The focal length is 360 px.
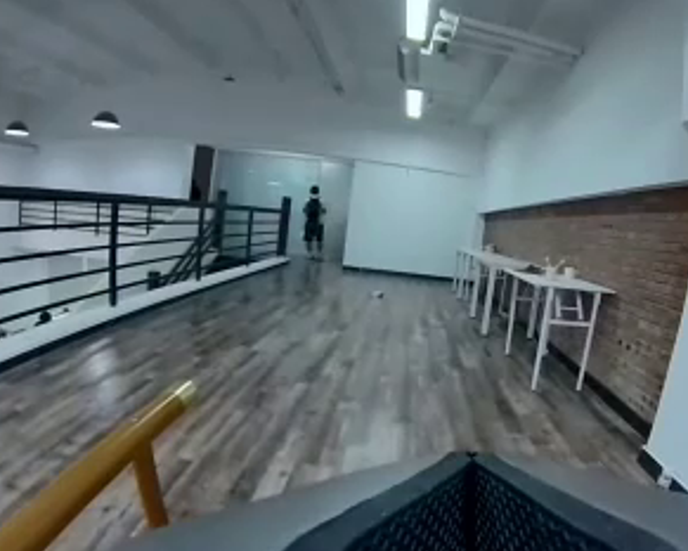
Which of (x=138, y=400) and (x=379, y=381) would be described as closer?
(x=138, y=400)

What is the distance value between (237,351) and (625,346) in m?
2.56

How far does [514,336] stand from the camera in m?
3.16

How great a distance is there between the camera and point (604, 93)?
1928 millimetres

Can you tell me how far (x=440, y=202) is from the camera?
5503 millimetres

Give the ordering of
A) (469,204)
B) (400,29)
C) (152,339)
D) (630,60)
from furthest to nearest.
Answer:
(469,204) > (400,29) > (152,339) > (630,60)

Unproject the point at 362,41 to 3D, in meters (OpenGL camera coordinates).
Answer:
(0.082, 2.868, -4.040)

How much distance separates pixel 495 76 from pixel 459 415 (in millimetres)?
3909

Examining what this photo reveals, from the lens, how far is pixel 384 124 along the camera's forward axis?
5327 millimetres

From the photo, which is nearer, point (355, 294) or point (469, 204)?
point (355, 294)

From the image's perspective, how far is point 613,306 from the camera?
6.086 ft

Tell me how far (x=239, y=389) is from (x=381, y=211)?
4.08m

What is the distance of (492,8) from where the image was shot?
2615 mm

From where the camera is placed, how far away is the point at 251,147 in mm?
5416

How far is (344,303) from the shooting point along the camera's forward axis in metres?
4.20

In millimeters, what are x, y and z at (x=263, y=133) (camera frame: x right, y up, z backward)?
(-1260, 2085, -5358)

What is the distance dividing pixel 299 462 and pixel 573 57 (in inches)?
139.39

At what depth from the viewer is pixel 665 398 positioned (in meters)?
1.09

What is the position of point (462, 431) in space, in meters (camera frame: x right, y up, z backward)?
(0.546, -0.779, -1.609)

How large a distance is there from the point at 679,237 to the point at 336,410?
2029 mm

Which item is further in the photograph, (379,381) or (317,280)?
(317,280)

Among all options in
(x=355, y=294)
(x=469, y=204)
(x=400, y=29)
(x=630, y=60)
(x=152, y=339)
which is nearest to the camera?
(x=630, y=60)

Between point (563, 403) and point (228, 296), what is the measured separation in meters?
3.45
